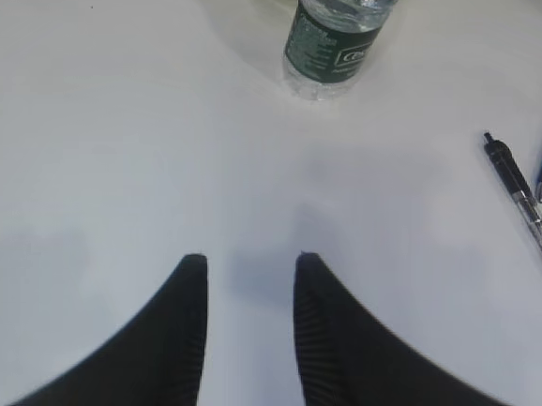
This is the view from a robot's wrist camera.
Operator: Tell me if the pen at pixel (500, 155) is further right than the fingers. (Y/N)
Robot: Y
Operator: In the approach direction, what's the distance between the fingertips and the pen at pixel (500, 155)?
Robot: 23.2 centimeters
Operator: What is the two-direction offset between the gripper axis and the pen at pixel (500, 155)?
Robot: 19.1 centimeters right and 4.6 centimeters down
